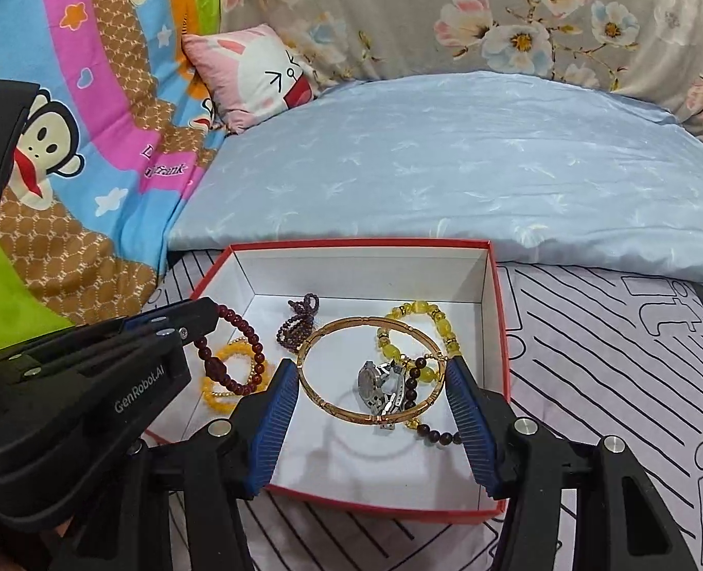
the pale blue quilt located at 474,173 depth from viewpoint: 35.7 cm
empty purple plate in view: no
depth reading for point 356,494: 16.5 cm
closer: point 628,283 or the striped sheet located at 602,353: the striped sheet located at 602,353
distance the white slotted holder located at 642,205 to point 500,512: not in view
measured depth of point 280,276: 29.0 cm
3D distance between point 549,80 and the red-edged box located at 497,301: 96.8 cm
